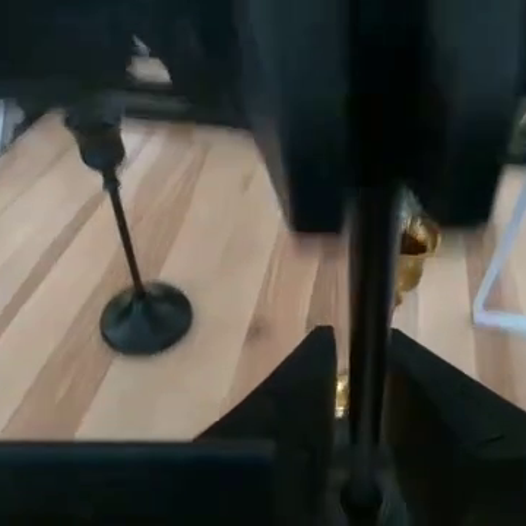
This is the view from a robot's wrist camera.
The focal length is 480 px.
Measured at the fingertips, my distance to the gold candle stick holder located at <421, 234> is 11.4cm.
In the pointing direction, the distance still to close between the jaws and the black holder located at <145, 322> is 21.0cm.
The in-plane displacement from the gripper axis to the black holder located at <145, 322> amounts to 13.5cm to the left and 10.2cm down.
